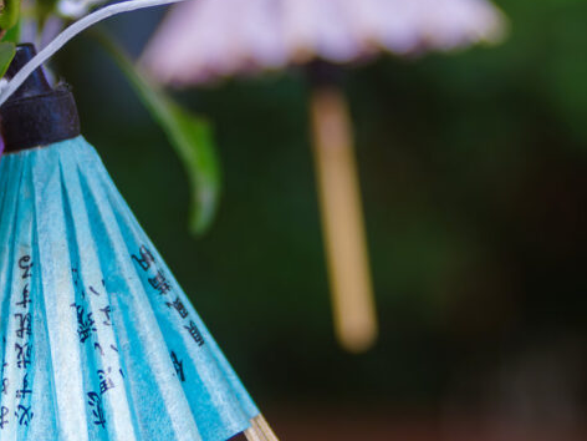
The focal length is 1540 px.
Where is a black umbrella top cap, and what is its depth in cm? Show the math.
Pixel: (37, 109)
Edges: (25, 44), (42, 145)
Apparent span = sqrt((42 - 25)^2 + (145 - 44)^2) = 102 px
True span ≈ 1.2 cm
Distance = focal length * true span / apparent span = 1540 * 1.2 / 102 = 18.1 cm
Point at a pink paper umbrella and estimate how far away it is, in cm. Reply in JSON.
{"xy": [326, 36], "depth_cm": 28.3}
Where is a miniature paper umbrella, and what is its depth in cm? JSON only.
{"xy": [78, 358], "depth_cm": 17.2}
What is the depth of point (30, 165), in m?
0.182
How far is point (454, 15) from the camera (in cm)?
28.9
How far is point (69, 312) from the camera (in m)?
0.174
